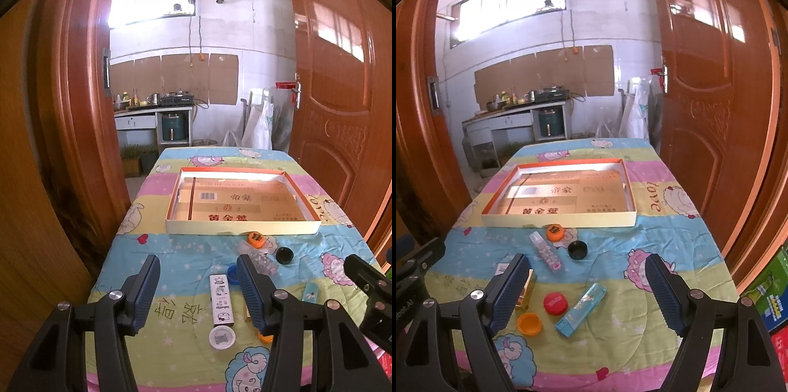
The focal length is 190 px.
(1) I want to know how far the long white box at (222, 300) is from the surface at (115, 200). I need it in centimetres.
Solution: They're about 26.9 cm apart.
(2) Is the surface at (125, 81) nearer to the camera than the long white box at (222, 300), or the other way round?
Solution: the long white box at (222, 300)
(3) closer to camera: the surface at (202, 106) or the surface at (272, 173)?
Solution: The surface at (272, 173) sits closer.
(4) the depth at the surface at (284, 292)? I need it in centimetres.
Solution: 7.0 cm or so.
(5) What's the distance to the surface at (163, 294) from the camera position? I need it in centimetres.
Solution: It's about 22.5 cm away.
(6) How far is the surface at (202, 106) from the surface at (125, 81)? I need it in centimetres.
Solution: It's about 103.0 cm.
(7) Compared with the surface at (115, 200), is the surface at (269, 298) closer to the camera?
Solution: Yep.
